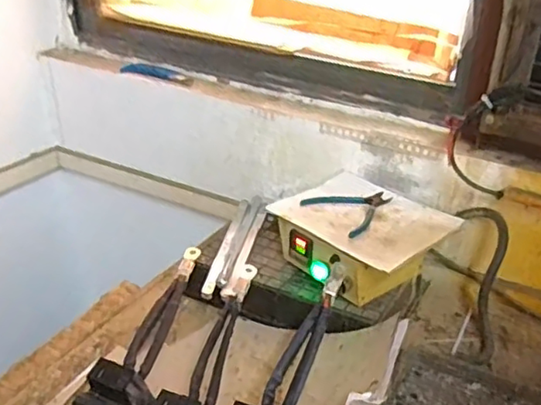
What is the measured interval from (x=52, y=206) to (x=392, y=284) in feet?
2.902

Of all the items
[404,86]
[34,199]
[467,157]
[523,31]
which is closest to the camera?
[523,31]

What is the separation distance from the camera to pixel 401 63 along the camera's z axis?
1030 mm

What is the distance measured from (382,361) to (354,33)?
0.584 meters

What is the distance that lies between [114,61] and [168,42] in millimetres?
124

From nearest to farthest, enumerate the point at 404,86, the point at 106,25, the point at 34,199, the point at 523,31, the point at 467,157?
the point at 523,31
the point at 467,157
the point at 404,86
the point at 106,25
the point at 34,199

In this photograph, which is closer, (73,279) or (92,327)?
(92,327)

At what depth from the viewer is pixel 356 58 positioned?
107.5cm

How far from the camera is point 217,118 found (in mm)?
1178

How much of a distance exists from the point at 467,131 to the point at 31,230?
1.002 m

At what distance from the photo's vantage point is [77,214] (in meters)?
1.500

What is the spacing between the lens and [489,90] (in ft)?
2.879

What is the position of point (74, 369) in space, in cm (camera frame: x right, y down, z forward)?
(-26.8, 23.3, 84.5)

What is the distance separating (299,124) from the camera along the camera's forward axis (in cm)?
107.0

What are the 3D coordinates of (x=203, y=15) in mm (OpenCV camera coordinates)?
(-118, -342, 1200)

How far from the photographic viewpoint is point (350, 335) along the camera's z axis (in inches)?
33.90

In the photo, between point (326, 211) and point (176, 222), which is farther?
point (176, 222)

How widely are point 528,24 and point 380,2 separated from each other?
0.868ft

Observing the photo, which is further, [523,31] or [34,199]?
[34,199]

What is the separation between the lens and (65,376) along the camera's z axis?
2.739ft

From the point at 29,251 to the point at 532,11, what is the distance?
1.178 meters

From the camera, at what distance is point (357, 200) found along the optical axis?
979mm

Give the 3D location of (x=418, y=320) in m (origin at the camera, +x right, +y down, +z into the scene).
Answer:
(0.238, 0.190, 0.935)
